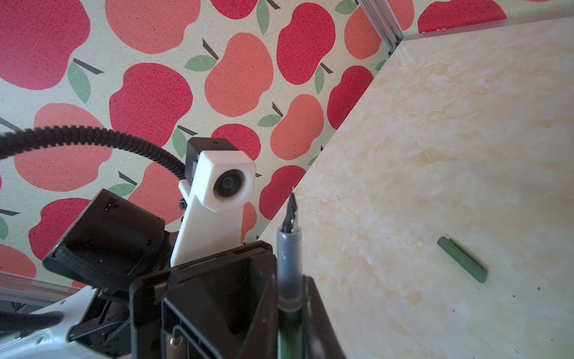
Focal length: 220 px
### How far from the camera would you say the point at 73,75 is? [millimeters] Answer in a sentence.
From where the picture was taken, the point at 73,75 is about 405 mm away.

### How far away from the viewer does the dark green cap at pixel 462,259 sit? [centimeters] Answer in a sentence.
From where the picture was taken, the dark green cap at pixel 462,259 is about 26.7 cm away.

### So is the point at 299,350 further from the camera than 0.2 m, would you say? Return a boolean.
False

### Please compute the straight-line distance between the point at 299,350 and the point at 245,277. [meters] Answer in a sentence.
The point at 299,350 and the point at 245,277 sit about 0.080 m from each other.

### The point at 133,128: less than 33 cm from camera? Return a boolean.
False

